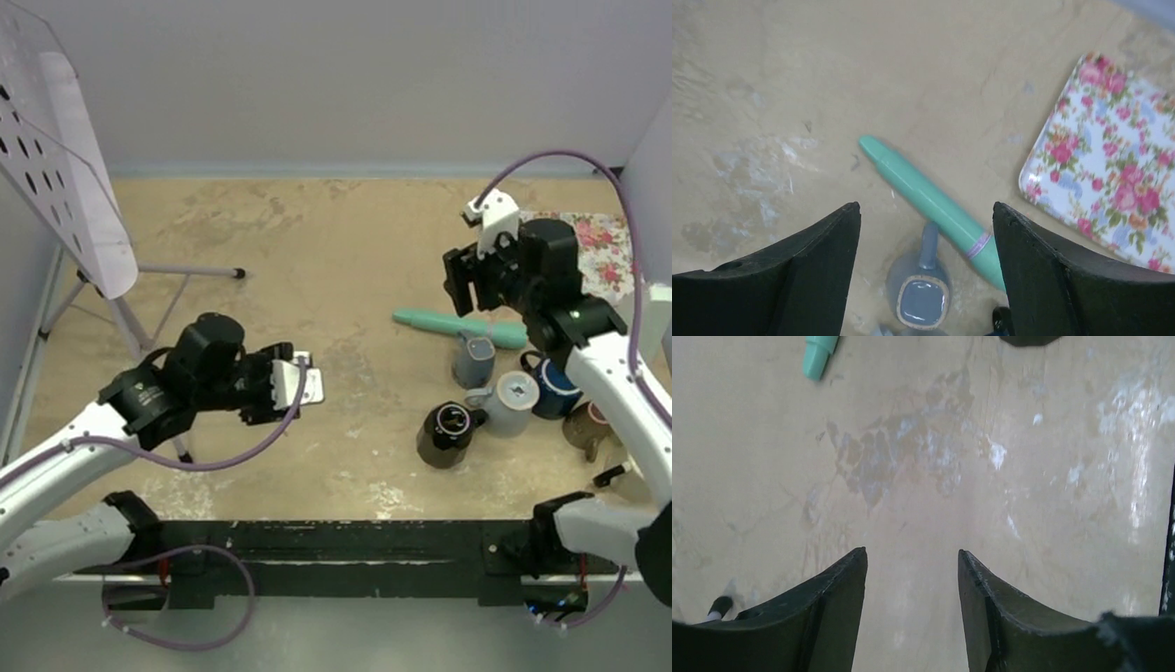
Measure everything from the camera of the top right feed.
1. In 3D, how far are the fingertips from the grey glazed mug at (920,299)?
5.1 inches
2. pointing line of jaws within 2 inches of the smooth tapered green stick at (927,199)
no
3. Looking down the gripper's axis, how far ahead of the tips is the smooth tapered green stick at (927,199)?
4.5 inches
